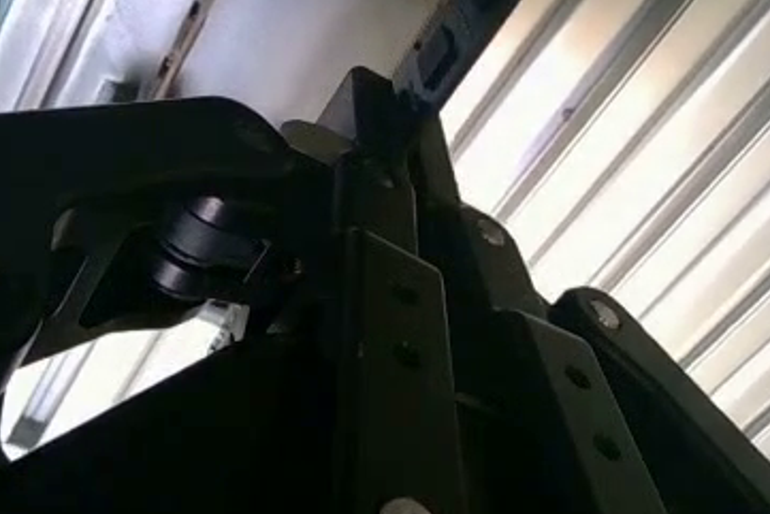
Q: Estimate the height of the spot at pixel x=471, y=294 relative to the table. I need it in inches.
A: Approximately 3.9 inches.
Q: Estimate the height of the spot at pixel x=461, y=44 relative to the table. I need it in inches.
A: Approximately 2.3 inches.
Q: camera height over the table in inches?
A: Approximately 7.1 inches.
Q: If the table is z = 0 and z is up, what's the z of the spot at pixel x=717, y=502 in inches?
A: Approximately 4.8 inches.
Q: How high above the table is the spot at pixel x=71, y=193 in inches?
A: Approximately 4.1 inches.
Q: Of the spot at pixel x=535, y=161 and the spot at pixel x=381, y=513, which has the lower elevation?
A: The spot at pixel x=535, y=161.
